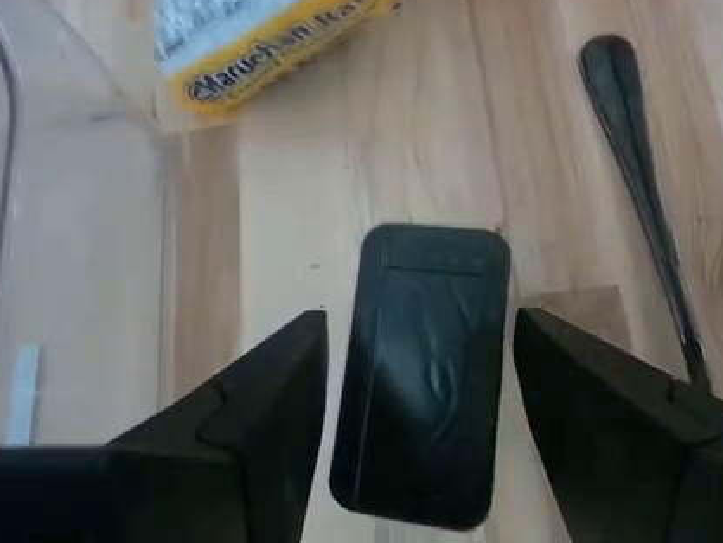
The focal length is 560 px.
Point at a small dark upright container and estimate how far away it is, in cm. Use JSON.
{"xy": [419, 370], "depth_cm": 10.5}
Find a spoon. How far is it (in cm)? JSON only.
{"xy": [635, 180], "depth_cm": 19.1}
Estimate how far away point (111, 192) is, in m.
0.23
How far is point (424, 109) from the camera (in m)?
0.21
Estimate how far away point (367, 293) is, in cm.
11.2
